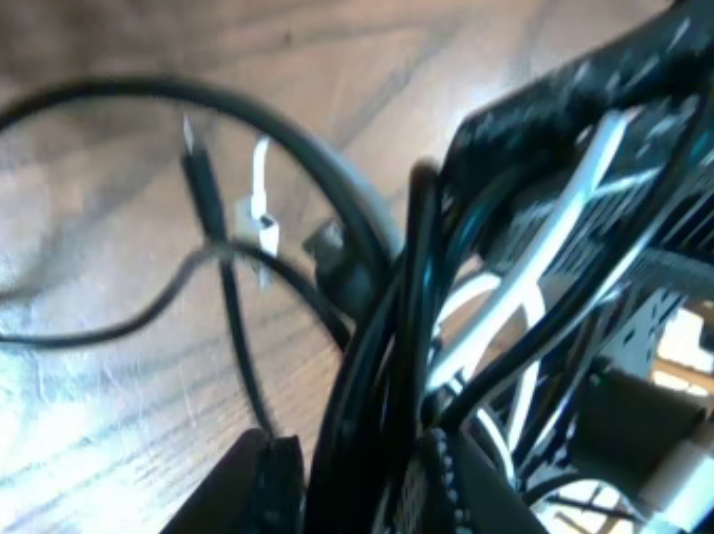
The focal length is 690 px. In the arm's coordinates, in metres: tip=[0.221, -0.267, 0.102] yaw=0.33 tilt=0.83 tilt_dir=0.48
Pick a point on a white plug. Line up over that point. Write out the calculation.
White plug: at (256, 224)
Going straight down, the gripper lands at: (350, 469)
Offset right in the image ≈ 0.073 m (measured in the arm's xy plane; from this camera angle, the point appears left of the landing spot)
Offset up in the image ≈ -0.010 m (measured in the arm's xy plane; from this camera angle, the point appears above the landing spot)
Image right, in the arm's axes = (cos(yaw), sin(yaw)) = (cos(0.33), sin(0.33)) = (0.946, 0.324)
Image up, in the arm's axes = (-sin(yaw), cos(yaw)) = (-0.324, 0.946)
Move = offset right × image right + offset up × image up = 0.073 × (0.946, 0.324) + (-0.010) × (-0.324, 0.946) = (0.072, 0.014) m
Target = tip + move = (0.221, -0.267) + (0.072, 0.014) = (0.293, -0.253) m
Length of the move = √(0.072² + 0.014²) = 0.073 m
Lined up to begin with (within 0.02 m)? 0.073 ≥ 0.02, so no
